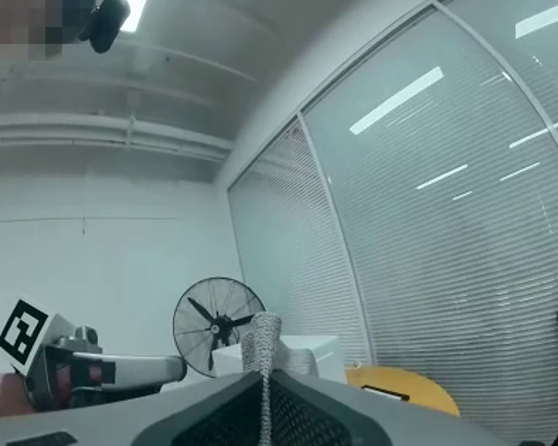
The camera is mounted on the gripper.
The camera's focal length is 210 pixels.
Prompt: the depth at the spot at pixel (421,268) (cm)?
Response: 86.1

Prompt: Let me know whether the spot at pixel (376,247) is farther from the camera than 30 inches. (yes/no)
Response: yes

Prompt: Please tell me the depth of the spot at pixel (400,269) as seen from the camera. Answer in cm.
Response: 93.2

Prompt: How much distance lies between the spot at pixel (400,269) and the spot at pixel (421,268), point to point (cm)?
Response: 10.1

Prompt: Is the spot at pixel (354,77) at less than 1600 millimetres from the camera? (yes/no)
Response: yes

